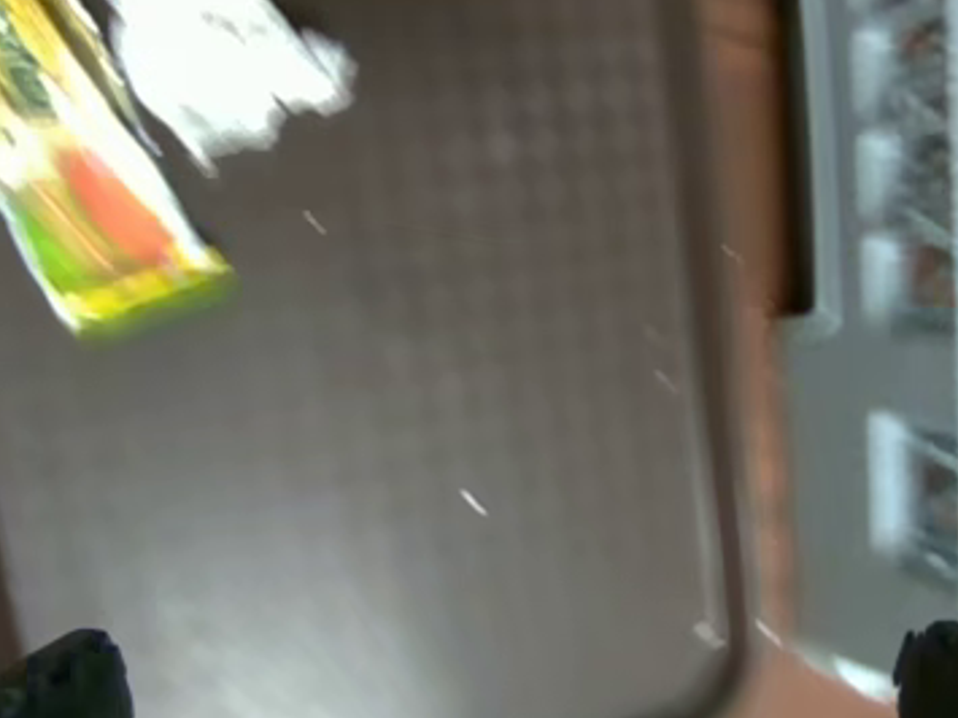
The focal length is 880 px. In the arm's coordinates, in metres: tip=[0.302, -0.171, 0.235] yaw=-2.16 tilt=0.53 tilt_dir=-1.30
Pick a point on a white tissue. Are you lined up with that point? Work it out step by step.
White tissue: pixel (222, 68)
Spot straight below the gripper: (269, 415)
Gap right in the image ≈ -0.017 m
Gap up in the image ≈ 0.119 m
Image right, in the arm's axes = (cos(yaw), sin(yaw)) = (cos(-2.16), sin(-2.16)) = (-0.556, -0.831)
Image up, in the arm's axes = (-sin(yaw), cos(yaw)) = (0.831, -0.556)
Move = gap right * image right + gap up * image up = -0.017 * (-0.556, -0.831) + 0.119 * (0.831, -0.556) = (0.108, -0.052) m
New position = tip + move = (0.302, -0.171) + (0.108, -0.052) = (0.410, -0.223) m
Length of the move = sqrt(0.108^2 + (-0.052)^2) = 0.120 m
Lined up (within 0.02 m)? 0.120 >= 0.02, so no
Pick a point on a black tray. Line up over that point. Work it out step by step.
Black tray: pixel (373, 487)
Spot straight below the gripper: (269, 415)
Gap right in the image ≈ 0.038 m
Gap up in the image ≈ -0.029 m
Image right, in the arm's axes = (cos(yaw), sin(yaw)) = (cos(-2.16), sin(-2.16)) = (-0.556, -0.831)
Image up, in the arm's axes = (-sin(yaw), cos(yaw)) = (0.831, -0.556)
Move = gap right * image right + gap up * image up = 0.038 * (-0.556, -0.831) + (-0.029) * (0.831, -0.556) = (-0.045, -0.015) m
New position = tip + move = (0.302, -0.171) + (-0.045, -0.015) = (0.257, -0.186) m
Length of the move = sqrt((-0.045)^2 + (-0.015)^2) = 0.047 m
Lined up before the move (within 0.02 m)? 0.047 >= 0.02, so no
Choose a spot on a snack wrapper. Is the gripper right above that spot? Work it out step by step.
Snack wrapper: pixel (55, 160)
Spot straight below the gripper: (269, 415)
Gap right in the image ≈ -0.068 m
Gap up in the image ≈ 0.087 m
Image right, in the arm's axes = (cos(yaw), sin(yaw)) = (cos(-2.16), sin(-2.16)) = (-0.556, -0.831)
Image up, in the arm's axes = (-sin(yaw), cos(yaw)) = (0.831, -0.556)
Move = gap right * image right + gap up * image up = -0.068 * (-0.556, -0.831) + 0.087 * (0.831, -0.556) = (0.110, 0.008) m
New position = tip + move = (0.302, -0.171) + (0.110, 0.008) = (0.412, -0.163) m
Length of the move = sqrt(0.110^2 + 0.008^2) = 0.110 m
Lined up (within 0.02 m)? 0.110 >= 0.02, so no
